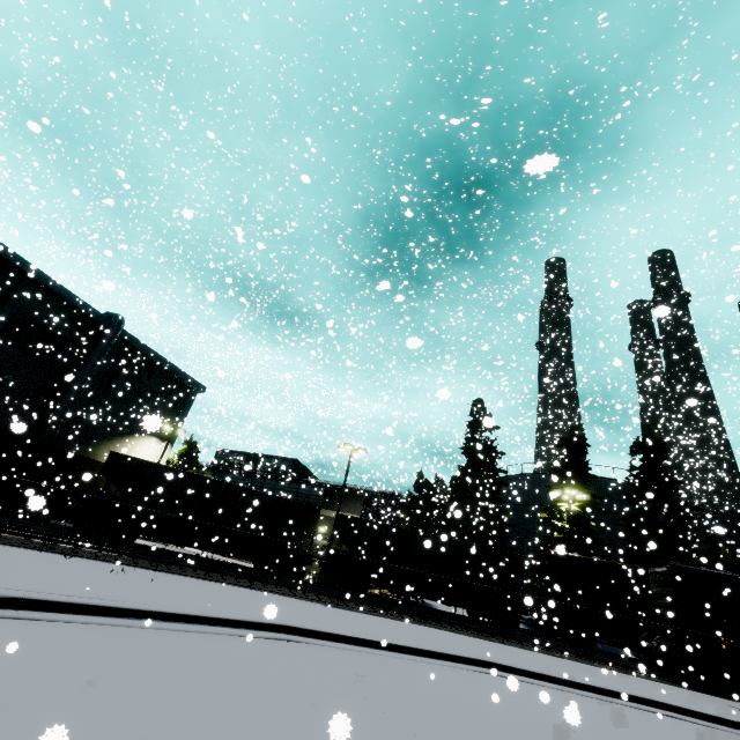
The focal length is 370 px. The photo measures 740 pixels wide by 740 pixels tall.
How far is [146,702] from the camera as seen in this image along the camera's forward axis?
4.57 metres

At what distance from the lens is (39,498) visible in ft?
12.9

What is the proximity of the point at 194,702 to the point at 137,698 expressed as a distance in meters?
0.70

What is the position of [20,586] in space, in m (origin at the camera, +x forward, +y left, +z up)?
(7.16, 6.77, -4.20)

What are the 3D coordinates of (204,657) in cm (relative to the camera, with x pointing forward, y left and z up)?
(665, 298, -516)

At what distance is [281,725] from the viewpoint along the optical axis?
15.7 feet

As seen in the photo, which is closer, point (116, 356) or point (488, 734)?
point (488, 734)

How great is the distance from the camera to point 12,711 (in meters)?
3.75

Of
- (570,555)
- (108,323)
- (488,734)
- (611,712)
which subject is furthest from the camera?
(108,323)

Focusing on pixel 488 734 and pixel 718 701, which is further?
pixel 718 701

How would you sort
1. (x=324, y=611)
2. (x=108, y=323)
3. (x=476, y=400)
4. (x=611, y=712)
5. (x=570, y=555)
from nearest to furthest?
(x=611, y=712) < (x=324, y=611) < (x=570, y=555) < (x=108, y=323) < (x=476, y=400)

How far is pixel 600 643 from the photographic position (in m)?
24.0

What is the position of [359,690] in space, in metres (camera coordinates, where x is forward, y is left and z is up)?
(6.80, 0.20, -5.89)

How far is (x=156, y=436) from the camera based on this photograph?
37469 millimetres

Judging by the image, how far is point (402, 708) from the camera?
21.1ft

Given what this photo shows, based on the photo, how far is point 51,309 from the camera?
28594 millimetres

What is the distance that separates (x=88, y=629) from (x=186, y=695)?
309cm

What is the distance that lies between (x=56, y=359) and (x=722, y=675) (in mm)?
44657

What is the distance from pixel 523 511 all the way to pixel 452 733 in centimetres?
3466

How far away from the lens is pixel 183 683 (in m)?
5.32

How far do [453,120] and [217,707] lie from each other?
8.51 m

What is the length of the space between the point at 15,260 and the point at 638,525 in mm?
49183

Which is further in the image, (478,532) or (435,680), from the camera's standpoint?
(478,532)
